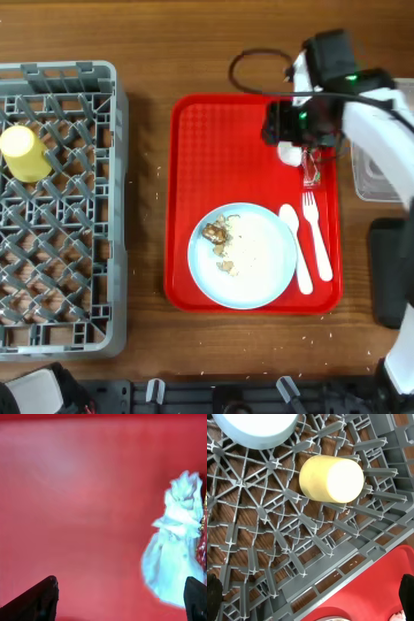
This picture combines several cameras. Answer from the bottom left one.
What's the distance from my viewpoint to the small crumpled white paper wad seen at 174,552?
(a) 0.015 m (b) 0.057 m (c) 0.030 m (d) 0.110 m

d

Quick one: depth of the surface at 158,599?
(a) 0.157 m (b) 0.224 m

a

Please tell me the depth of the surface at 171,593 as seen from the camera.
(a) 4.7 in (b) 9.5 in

a

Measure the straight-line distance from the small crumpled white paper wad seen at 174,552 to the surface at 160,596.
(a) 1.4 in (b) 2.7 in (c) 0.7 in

a

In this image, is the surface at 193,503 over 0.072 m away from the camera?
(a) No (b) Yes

b

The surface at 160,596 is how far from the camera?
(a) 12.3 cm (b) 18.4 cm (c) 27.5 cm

a

